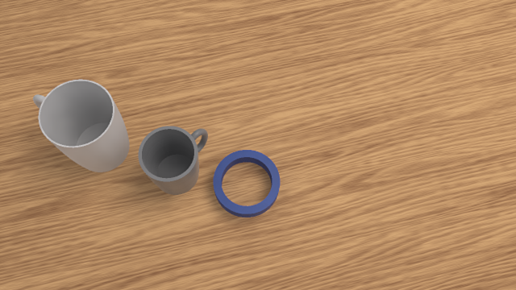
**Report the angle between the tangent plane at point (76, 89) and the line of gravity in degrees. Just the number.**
0

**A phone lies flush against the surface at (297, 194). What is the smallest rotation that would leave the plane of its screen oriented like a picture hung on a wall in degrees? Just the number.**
90

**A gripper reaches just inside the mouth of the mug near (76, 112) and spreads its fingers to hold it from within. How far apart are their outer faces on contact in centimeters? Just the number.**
9

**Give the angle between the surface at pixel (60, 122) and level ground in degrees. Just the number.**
87

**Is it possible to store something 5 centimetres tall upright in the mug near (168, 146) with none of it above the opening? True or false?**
True.

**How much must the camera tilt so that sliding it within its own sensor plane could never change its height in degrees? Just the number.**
21

